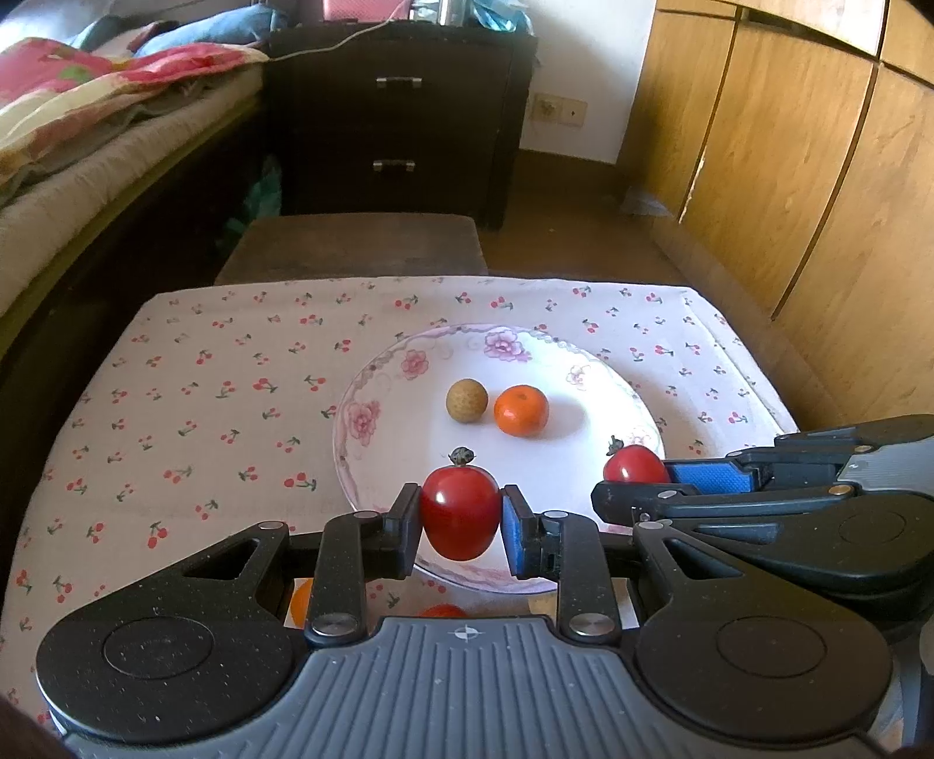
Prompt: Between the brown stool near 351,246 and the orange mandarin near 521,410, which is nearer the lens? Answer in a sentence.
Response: Comparing the orange mandarin near 521,410 and the brown stool near 351,246, the smaller distance from the camera belongs to the orange mandarin.

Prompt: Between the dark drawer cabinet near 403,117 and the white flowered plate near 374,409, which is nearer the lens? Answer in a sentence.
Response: Comparing the white flowered plate near 374,409 and the dark drawer cabinet near 403,117, the smaller distance from the camera belongs to the white flowered plate.

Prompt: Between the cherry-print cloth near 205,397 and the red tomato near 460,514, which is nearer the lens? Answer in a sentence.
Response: Comparing the red tomato near 460,514 and the cherry-print cloth near 205,397, the smaller distance from the camera belongs to the red tomato.

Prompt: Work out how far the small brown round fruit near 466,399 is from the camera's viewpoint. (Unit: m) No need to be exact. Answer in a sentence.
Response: The small brown round fruit near 466,399 sits 0.26 m from the camera.

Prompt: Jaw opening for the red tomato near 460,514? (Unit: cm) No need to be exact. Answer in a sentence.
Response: The red tomato near 460,514 has a width of 3 cm.

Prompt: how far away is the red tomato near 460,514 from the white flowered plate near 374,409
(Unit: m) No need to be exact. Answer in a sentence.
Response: Going straight from the white flowered plate near 374,409 to the red tomato near 460,514 covers 0.13 m.

